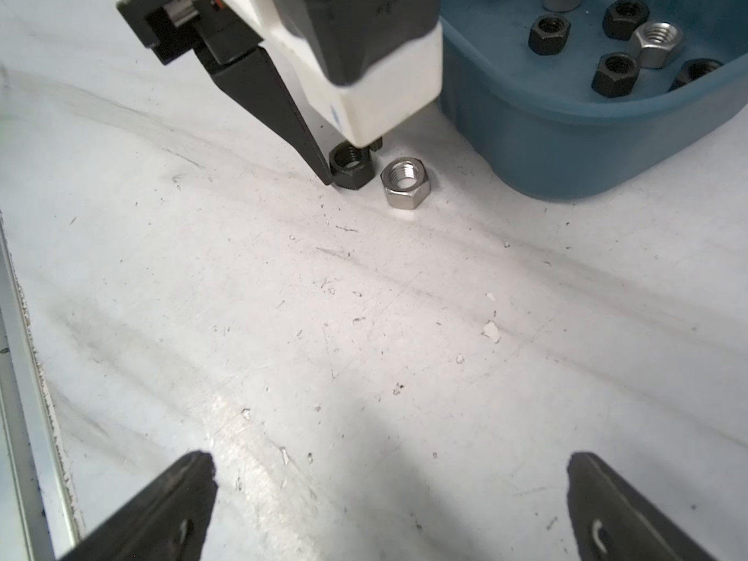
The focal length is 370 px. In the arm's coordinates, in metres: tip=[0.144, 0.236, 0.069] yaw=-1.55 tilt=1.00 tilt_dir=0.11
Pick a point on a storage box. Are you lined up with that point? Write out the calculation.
Storage box: at (588, 146)
Spot straight below the gripper: (412, 480)
Gap right in the picture: about 0.075 m
Gap up in the picture: about 0.105 m
Picture right, in the arm's axes = (cos(yaw), sin(yaw)) = (cos(-1.55), sin(-1.55)) = (0.021, -1.000)
Picture up, in the arm's axes = (-sin(yaw), cos(yaw)) = (1.000, 0.021)
Move = gap right * picture right + gap up * picture up = 0.075 * (0.021, -1.000) + 0.105 * (1.000, 0.021) = (0.107, -0.073) m
Goal = tip + move = (0.144, 0.236) + (0.107, -0.073) = (0.251, 0.163) m
Length of the move = sqrt(0.107^2 + (-0.073)^2) = 0.130 m
Lined up (within 0.02 m)? 0.130 >= 0.02, so no
